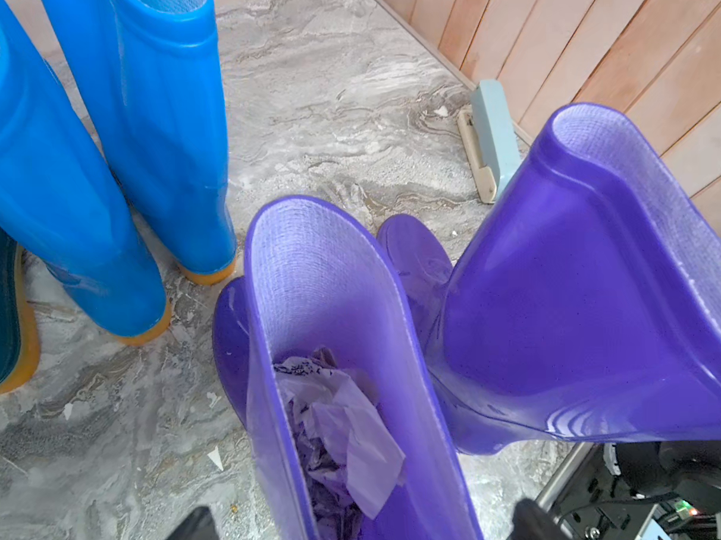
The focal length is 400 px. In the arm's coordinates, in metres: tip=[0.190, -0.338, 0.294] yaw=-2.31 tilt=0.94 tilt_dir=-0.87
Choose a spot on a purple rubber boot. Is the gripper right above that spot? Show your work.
Purple rubber boot: at (598, 327)
Going straight down, the gripper lands at: (308, 508)
Error right in the picture ≈ 0.134 m
Error up in the picture ≈ 0.079 m
Picture right, in the arm's axes = (cos(yaw), sin(yaw)) = (cos(-2.31), sin(-2.31)) = (-0.674, -0.739)
Picture up, in the arm's axes = (-sin(yaw), cos(yaw)) = (0.739, -0.674)
Move = error right × picture right + error up × picture up = 0.134 × (-0.674, -0.739) + 0.079 × (0.739, -0.674) = (-0.032, -0.152) m
New position = tip + move = (0.190, -0.338) + (-0.032, -0.152) = (0.158, -0.490) m
Length of the move = √((-0.032)² + (-0.152)²) = 0.155 m
Lined up (within 0.02 m)? 0.155 ≥ 0.02, so no
